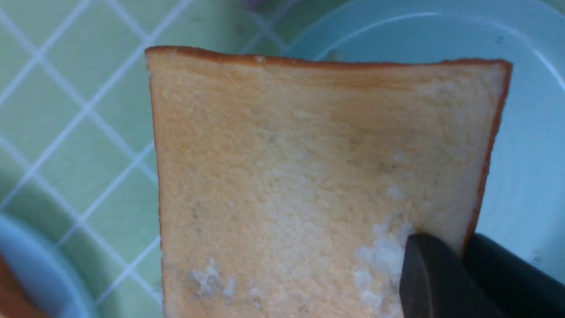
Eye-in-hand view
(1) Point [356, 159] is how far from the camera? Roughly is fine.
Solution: 11 cm
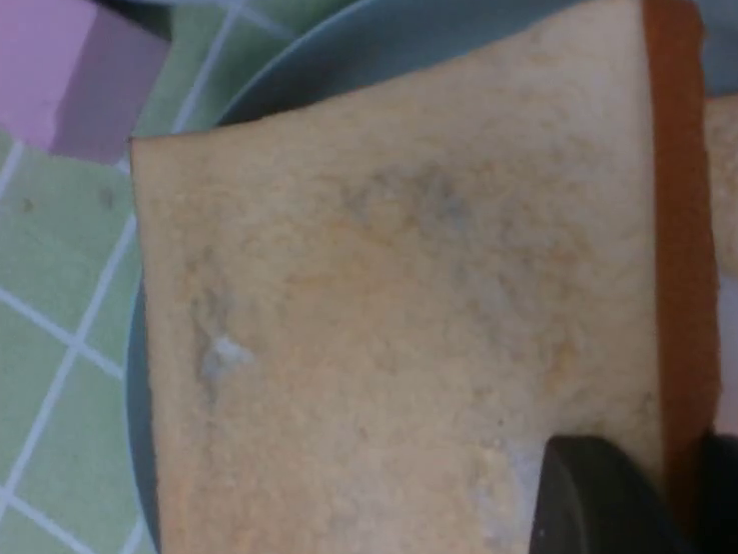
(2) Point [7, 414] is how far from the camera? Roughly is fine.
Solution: 25 cm
